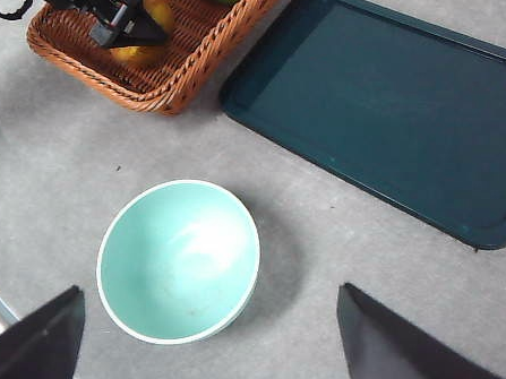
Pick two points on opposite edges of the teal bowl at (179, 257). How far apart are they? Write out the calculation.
Actual size ≈ 11.7 cm
Opposite edges: (178, 181), (178, 343)
Apparent size = 343 − 181 = 162 px
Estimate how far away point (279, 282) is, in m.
0.388
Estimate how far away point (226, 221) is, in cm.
39.3
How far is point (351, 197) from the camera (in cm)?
40.3
